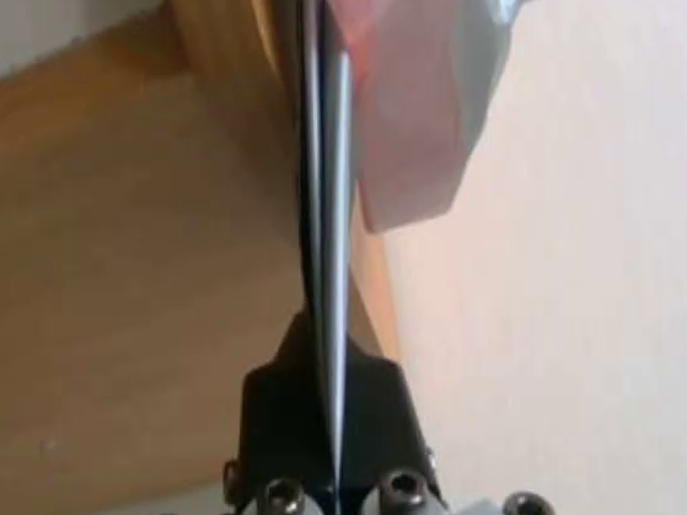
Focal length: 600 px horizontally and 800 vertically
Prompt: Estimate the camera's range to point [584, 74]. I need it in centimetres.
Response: 43.8 centimetres

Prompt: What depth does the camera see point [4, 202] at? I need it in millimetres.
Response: 132 millimetres

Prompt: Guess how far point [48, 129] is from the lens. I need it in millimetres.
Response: 117 millimetres

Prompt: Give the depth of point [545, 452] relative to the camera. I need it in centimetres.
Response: 38.1 centimetres

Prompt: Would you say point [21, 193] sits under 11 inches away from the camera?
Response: yes

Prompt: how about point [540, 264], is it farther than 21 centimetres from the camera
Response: yes

